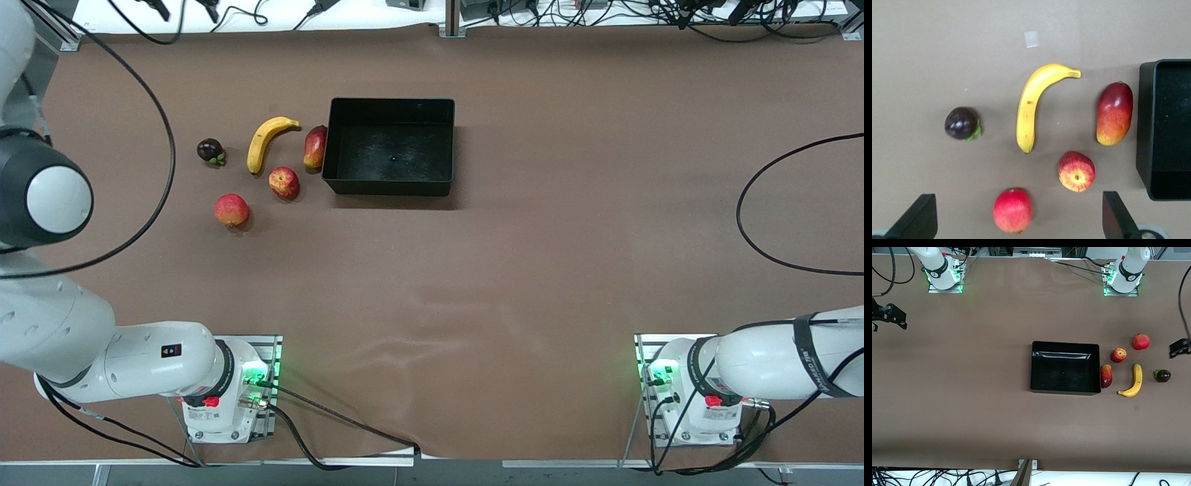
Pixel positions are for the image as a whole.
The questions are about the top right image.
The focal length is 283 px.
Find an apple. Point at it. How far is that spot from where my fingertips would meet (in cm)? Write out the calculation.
Where the fingertips would meet: pixel (1021, 198), depth ≈ 16.4 cm
Apple: pixel (1077, 171), depth ≈ 51.1 cm
Ahead = object depth − fingertip depth = 51.1 − 16.4 = 34.7 cm
Right of the fingertips ≈ 8.1 cm
Down from the fingertips ≈ 8.2 cm
Distance = √(ahead² + right² + down²) = √(34.7² + 8.1² + 8.2²) = 36.6 cm
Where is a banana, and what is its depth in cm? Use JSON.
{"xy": [1028, 104], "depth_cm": 52.1}
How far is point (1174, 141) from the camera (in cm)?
56.3
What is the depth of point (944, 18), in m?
0.540
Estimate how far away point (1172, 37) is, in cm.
53.4
